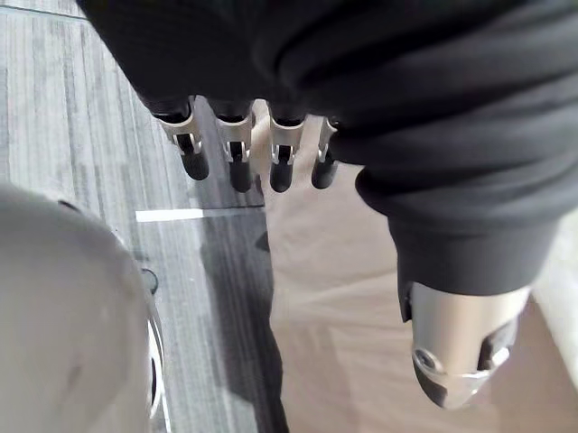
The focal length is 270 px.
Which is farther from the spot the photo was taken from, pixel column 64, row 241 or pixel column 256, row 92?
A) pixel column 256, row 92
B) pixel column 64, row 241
B
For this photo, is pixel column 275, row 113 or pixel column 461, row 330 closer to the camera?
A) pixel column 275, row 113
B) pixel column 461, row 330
B
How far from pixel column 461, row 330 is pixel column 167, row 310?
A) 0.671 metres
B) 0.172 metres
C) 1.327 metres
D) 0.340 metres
A
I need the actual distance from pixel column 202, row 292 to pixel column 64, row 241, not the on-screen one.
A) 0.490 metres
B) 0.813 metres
A
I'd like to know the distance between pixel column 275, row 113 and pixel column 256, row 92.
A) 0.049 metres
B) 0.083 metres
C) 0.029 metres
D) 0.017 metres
A
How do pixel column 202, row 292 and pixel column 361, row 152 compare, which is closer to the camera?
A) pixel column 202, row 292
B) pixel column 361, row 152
B
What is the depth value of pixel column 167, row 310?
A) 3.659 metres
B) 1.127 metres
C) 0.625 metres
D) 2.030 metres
C
